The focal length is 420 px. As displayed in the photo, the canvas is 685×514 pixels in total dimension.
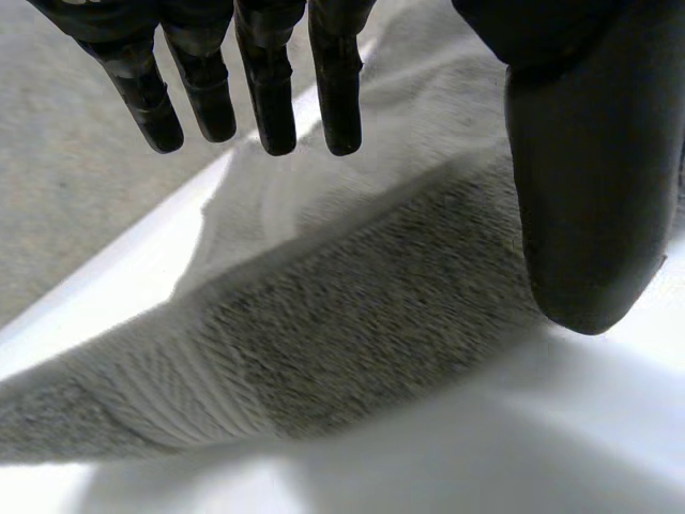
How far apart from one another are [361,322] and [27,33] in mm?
650

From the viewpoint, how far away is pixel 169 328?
11.3cm

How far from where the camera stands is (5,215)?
549 millimetres

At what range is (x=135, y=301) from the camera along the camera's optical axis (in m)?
0.35

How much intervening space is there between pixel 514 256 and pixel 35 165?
646 mm

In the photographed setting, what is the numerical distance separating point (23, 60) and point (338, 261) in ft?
2.07

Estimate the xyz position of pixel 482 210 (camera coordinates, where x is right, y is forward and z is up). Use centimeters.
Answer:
(3.9, 11.9, 1.4)

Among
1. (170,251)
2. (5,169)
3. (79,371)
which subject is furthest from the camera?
(5,169)

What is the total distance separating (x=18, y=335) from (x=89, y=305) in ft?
0.35

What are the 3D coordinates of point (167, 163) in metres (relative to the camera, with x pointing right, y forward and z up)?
(-0.271, 0.644, 0.150)

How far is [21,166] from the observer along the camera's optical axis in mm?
548

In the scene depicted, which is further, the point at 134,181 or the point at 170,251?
the point at 134,181

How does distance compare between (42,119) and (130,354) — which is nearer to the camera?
(130,354)

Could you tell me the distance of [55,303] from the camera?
1.650 feet

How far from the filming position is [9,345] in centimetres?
42.8

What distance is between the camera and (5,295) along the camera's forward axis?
1.851 feet

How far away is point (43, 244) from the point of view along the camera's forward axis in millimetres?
576

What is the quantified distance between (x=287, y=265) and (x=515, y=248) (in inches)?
2.55

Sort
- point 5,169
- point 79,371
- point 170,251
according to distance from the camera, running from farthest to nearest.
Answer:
point 5,169 → point 170,251 → point 79,371

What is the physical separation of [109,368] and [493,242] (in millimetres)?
111

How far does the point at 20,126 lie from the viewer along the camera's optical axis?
54.0 cm

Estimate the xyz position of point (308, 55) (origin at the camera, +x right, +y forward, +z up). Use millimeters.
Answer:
(-61, 731, 359)
